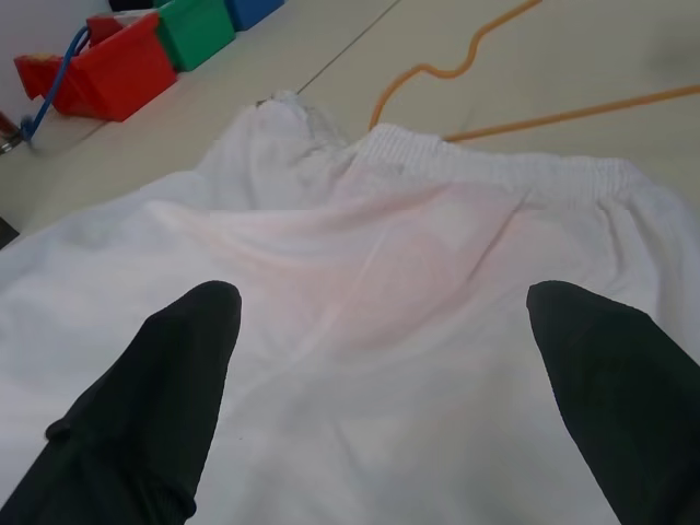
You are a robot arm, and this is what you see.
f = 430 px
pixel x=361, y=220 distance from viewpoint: 226 mm.
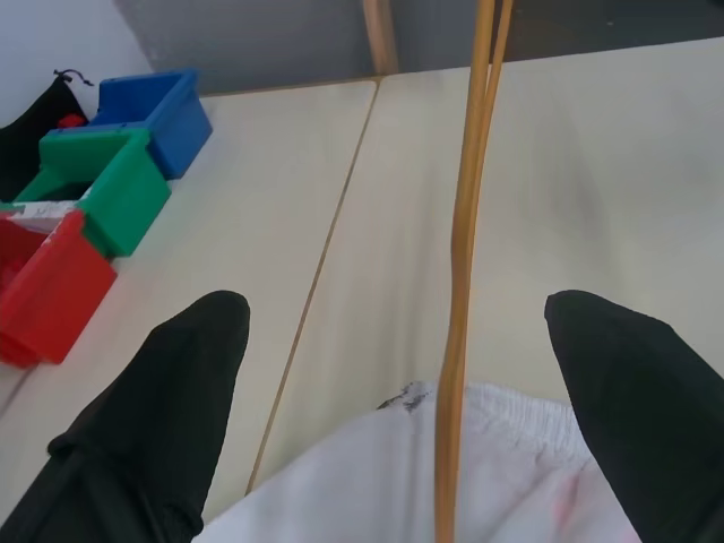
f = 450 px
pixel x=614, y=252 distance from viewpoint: 311 mm.
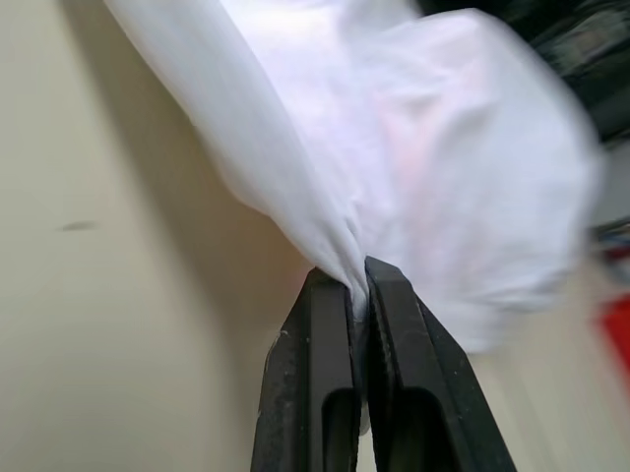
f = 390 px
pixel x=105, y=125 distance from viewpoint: 108 mm.
